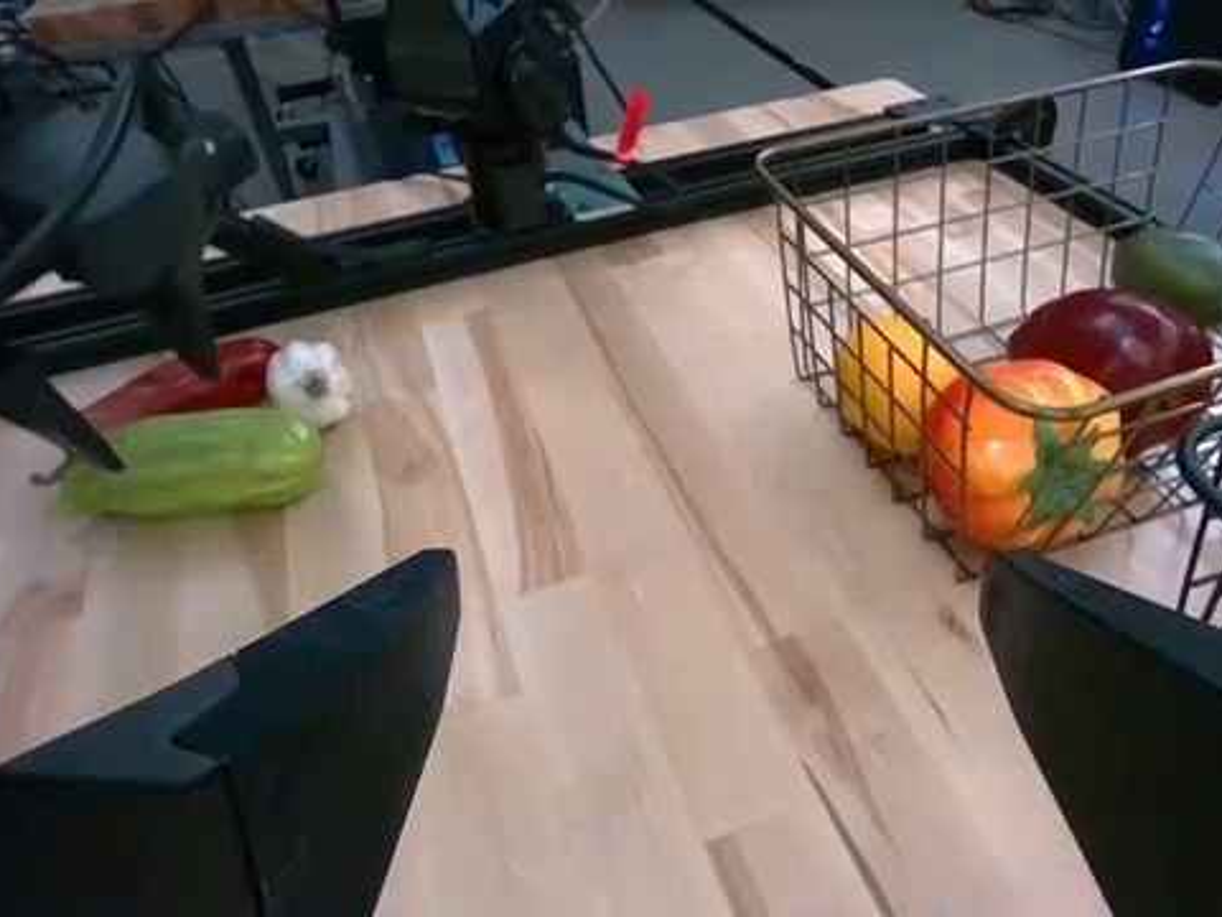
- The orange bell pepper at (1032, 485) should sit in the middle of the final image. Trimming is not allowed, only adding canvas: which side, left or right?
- Right
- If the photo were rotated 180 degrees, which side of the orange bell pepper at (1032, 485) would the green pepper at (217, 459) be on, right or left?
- Right
